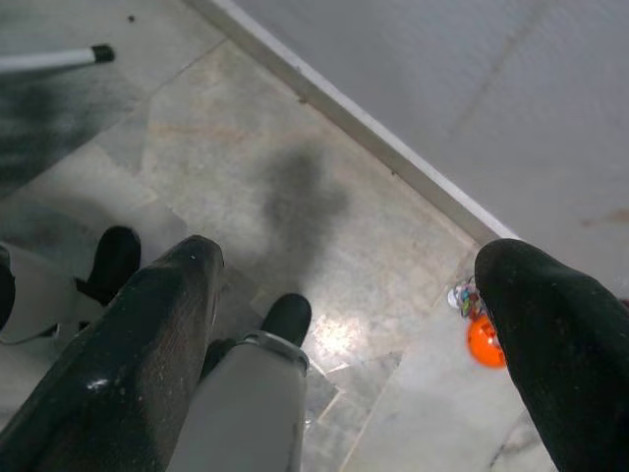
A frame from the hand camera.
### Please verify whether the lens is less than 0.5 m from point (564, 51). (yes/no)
yes

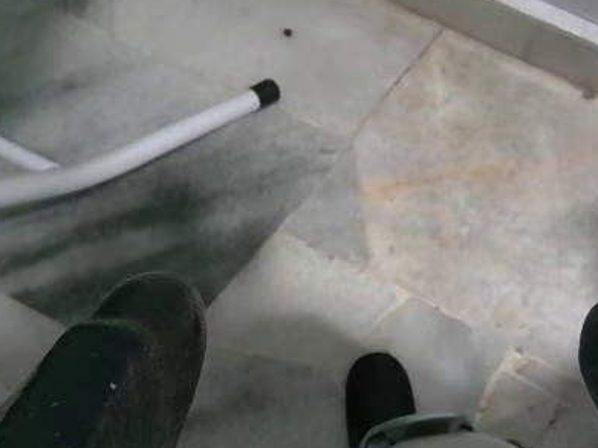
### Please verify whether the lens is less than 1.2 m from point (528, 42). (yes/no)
yes

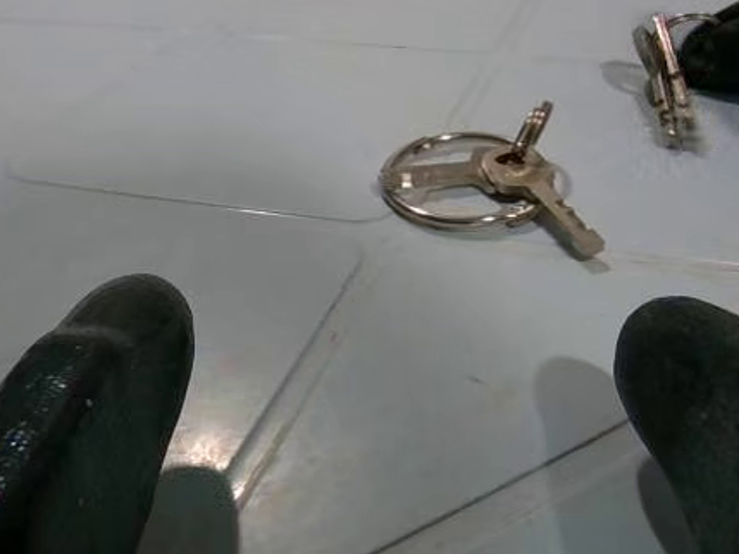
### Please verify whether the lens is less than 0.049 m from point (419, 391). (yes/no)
no

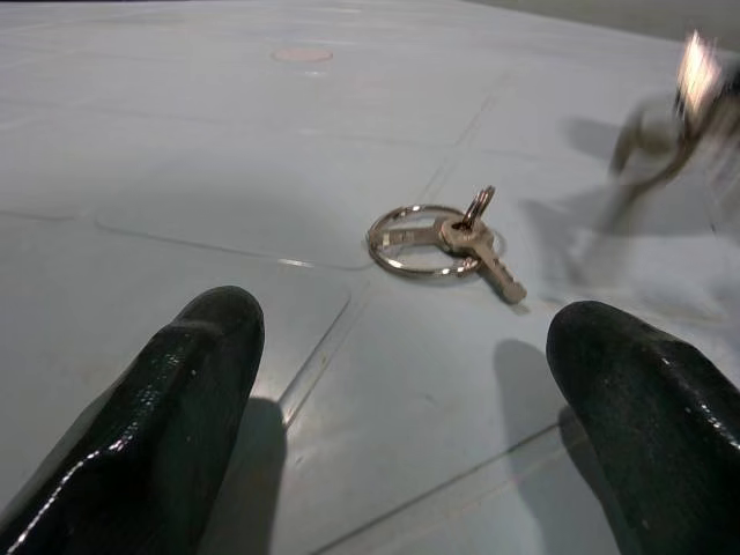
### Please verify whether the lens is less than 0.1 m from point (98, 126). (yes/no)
no

